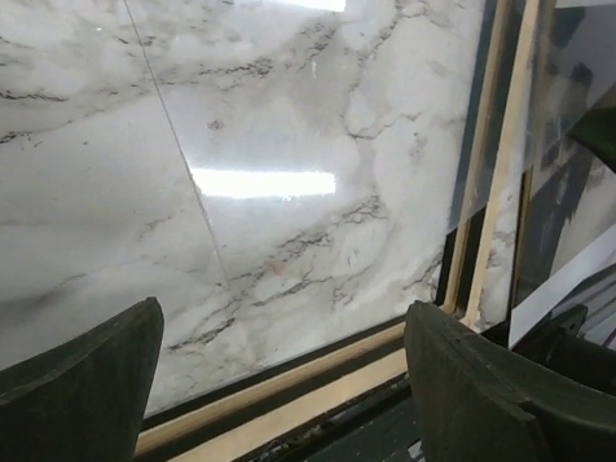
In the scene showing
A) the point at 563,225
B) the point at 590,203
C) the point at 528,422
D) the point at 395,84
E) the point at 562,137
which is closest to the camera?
the point at 528,422

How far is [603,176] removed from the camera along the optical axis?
0.494 meters

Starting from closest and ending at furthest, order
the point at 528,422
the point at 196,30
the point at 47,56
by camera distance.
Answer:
the point at 528,422 → the point at 47,56 → the point at 196,30

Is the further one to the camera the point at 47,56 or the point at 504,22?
the point at 504,22

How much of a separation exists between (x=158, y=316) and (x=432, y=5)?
197 mm

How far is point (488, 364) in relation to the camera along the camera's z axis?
9.3 cm

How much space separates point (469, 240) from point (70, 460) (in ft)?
0.870

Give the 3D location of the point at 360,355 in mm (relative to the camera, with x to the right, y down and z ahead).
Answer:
(27, 65, 262)

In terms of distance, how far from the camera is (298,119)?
0.674ft

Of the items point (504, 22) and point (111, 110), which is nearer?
point (111, 110)

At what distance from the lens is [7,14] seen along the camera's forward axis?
0.424ft

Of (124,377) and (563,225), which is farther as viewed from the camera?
(563,225)

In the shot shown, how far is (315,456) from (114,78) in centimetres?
22.4

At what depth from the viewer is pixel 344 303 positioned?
0.258 metres

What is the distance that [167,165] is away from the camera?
17.1 centimetres

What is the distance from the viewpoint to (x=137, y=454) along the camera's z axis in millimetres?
180

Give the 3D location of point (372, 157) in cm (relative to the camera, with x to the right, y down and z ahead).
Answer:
(3.0, -3.5, 24.4)

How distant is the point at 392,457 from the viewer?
34.2cm

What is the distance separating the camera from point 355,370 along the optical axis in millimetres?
248

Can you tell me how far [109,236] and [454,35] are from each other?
0.665 ft

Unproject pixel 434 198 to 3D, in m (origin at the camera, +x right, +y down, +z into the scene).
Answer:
(0.073, -0.018, 0.293)

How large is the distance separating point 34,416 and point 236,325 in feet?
0.443

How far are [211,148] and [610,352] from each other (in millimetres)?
443
